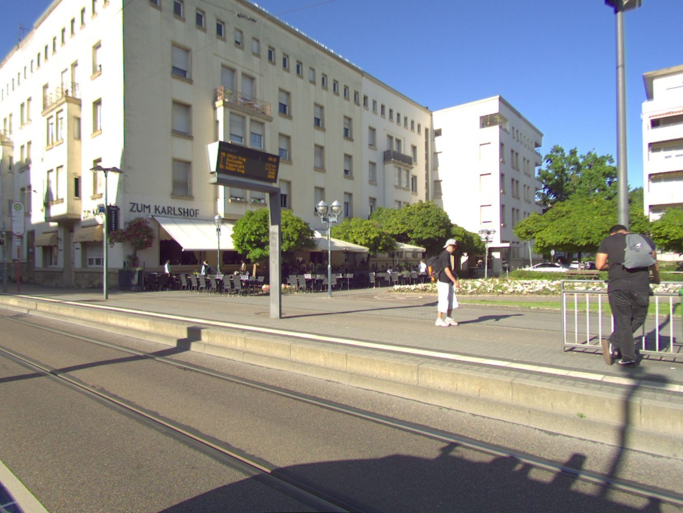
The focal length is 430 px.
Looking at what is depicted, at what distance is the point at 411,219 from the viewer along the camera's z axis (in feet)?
111

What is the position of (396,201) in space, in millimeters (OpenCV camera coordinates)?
(5368, -5291, 42348)

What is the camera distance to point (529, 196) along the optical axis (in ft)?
183

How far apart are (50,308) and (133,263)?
9.87m

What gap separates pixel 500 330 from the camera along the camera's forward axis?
8085mm

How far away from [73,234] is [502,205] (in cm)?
4052

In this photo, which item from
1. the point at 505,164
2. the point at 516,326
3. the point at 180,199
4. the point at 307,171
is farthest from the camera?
the point at 505,164

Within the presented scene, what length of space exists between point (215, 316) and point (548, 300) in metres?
11.7

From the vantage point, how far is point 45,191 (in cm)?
2619

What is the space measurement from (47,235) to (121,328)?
80.7ft

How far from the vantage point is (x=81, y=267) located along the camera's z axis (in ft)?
81.1

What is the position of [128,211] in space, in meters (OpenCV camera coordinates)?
(-11.17, -2.30, 21.57)

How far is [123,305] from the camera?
12.5 meters

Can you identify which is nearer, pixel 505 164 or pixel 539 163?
pixel 505 164

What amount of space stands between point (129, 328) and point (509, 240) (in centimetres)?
4574

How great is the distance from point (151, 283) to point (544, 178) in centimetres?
6814

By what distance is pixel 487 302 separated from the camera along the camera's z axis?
47.5 feet

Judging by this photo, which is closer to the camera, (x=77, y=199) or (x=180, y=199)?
(x=180, y=199)

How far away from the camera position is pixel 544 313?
12362 mm

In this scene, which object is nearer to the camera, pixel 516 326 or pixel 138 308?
pixel 516 326

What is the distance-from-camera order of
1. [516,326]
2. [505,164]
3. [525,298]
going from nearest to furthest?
[516,326] < [525,298] < [505,164]

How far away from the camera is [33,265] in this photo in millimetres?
31072

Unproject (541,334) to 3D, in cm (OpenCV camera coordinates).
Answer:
(340, 130, 754)
